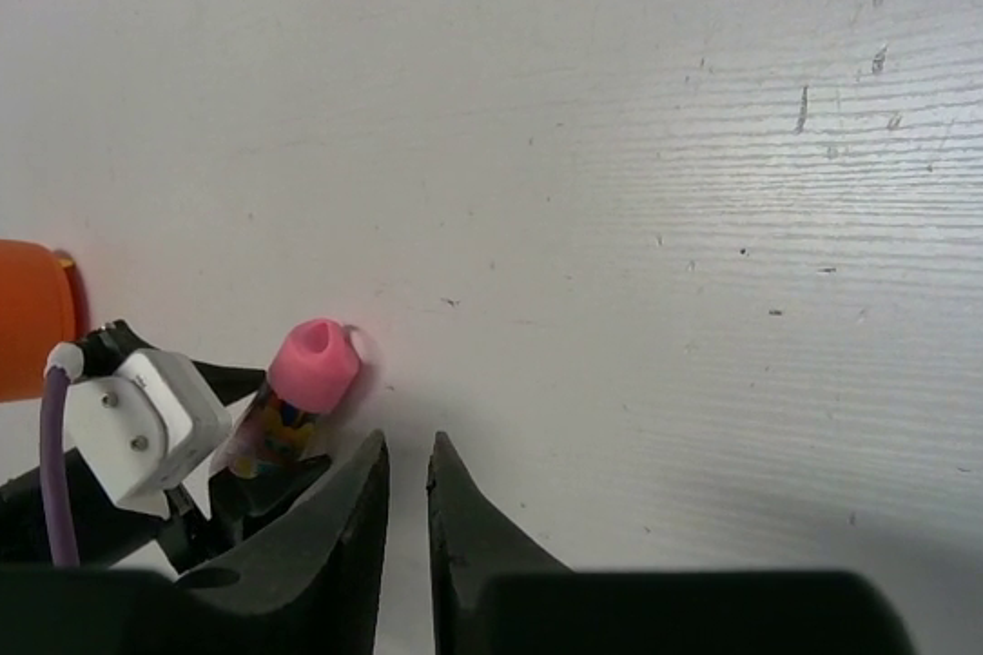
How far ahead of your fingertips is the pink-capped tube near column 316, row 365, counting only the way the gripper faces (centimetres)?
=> 15.5
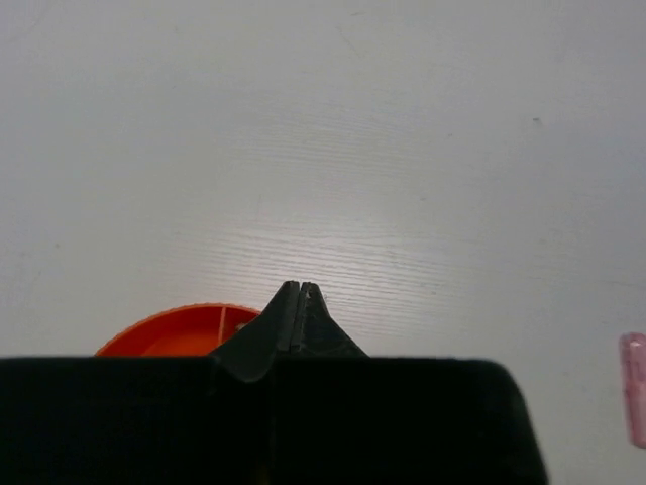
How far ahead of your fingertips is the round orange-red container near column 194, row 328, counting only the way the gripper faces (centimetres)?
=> 2.1
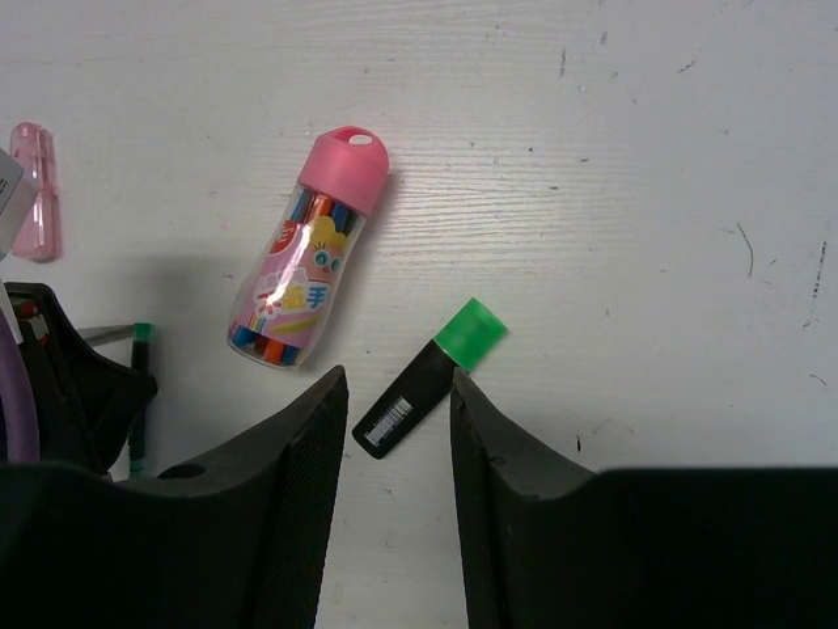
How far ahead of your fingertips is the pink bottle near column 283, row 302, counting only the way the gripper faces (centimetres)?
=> 9.2
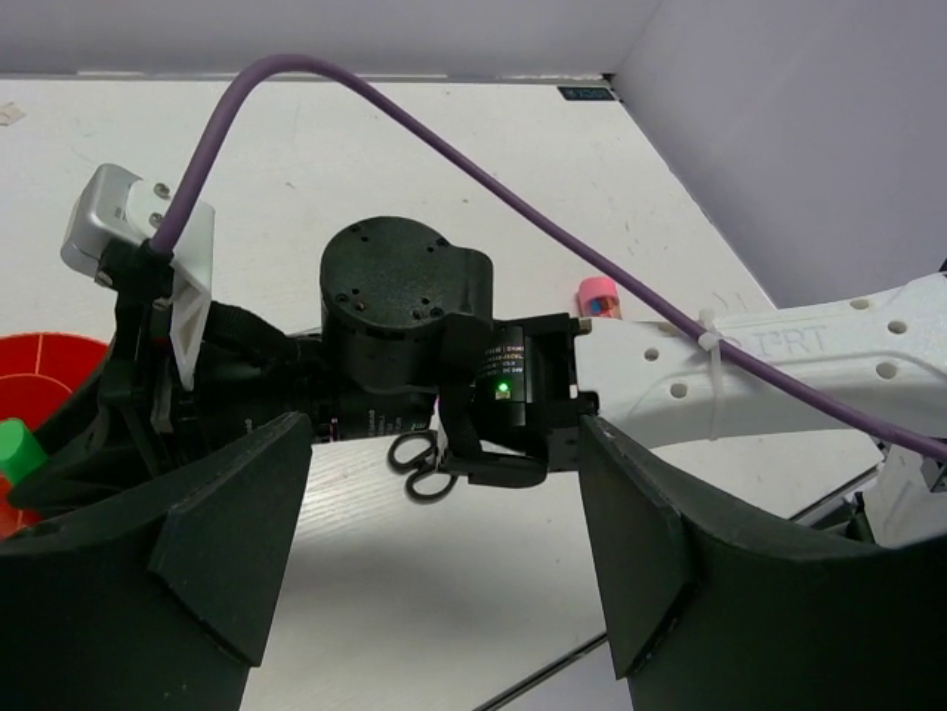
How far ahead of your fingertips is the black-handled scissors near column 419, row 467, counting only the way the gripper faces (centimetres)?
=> 16.8
